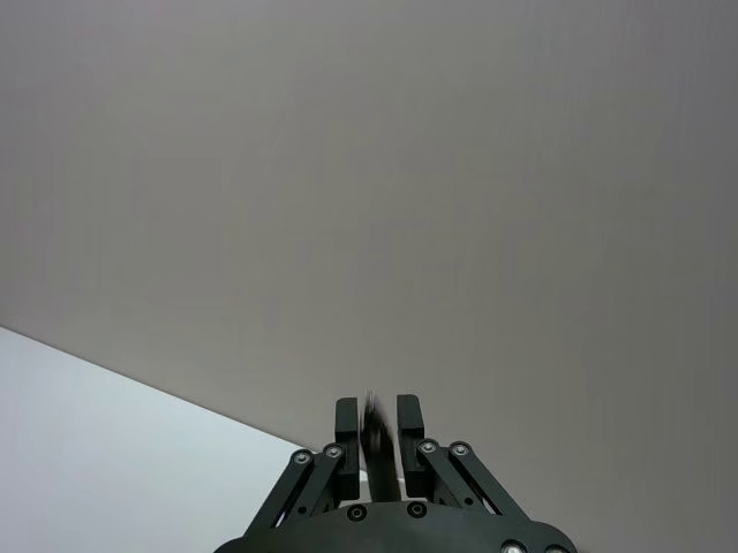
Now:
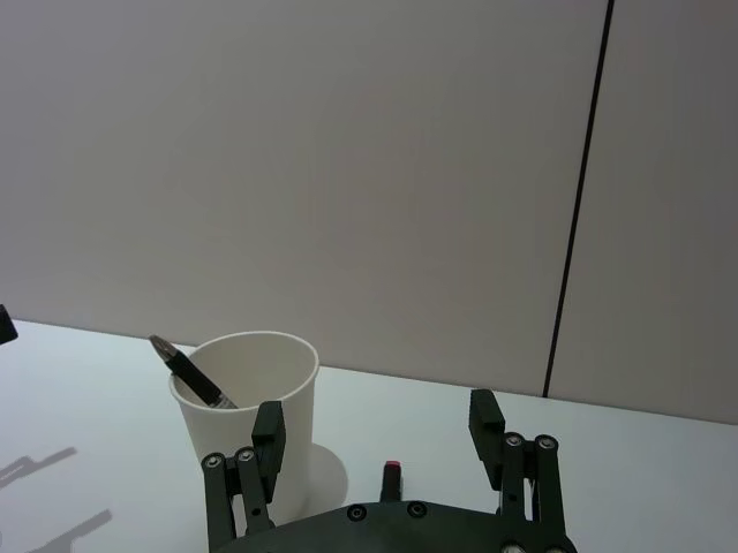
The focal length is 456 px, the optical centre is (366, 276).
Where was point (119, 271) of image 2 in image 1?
[234, 347]
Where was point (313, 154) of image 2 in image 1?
[477, 256]
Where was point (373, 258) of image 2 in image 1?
[536, 390]
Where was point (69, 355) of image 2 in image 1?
[170, 432]
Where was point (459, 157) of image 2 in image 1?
[682, 284]
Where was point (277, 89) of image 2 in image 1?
[445, 177]
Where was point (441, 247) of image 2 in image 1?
[636, 394]
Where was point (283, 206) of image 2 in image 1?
[429, 310]
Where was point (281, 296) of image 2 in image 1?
hidden
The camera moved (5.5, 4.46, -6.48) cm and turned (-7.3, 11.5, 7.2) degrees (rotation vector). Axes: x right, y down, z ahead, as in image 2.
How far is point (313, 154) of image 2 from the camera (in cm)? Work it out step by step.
Match in image 1: (477, 256)
Lens distortion: small
Corrected for the turn = (477, 256) rotated by (7.3, -11.5, -7.2) degrees = (377, 190)
Shift in x = 377 - 313 = 64 px
Pixels from centre = 377 - 366 = 11 px
Depth = (focal length * move right - pixels from centre * move ahead) / shift = (456 * 5.5 - 11 * (-6.48)) / 64 = (2508 - (-71.28)) / 64 = 2579.28 / 64 = 40.3 cm
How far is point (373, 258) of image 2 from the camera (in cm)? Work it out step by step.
Match in image 1: (536, 390)
Lens distortion: small
Corrected for the turn = (536, 390) rotated by (7.3, -11.5, -7.2) degrees = (444, 311)
Shift in x = 444 - 373 = 71 px
Pixels from centre = 444 - 366 = 78 px
Depth = (focal length * move right - pixels from centre * move ahead) / shift = (456 * 5.5 - 78 * (-6.48)) / 71 = (2508 - (-505.44)) / 71 = 3013.44 / 71 = 42.4 cm
